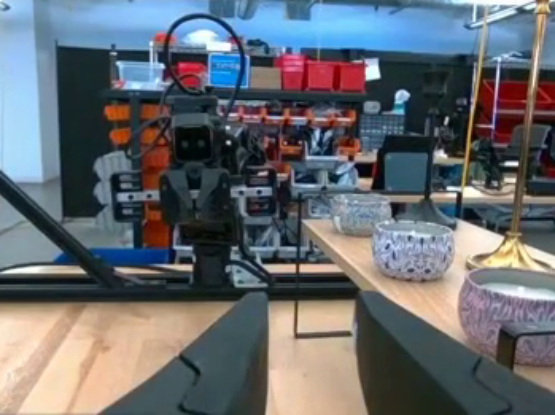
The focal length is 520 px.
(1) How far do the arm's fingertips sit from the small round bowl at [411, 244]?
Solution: 281 mm.
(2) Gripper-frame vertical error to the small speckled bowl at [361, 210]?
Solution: 112 mm down.
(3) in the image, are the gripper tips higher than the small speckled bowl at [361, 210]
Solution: No.
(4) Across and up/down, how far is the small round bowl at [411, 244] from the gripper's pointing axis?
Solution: 98 mm right; 89 mm down.
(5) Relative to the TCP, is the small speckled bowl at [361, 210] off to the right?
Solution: Yes.
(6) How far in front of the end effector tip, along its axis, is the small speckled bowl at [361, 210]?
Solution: 390 mm.
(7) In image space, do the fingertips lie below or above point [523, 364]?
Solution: Above.
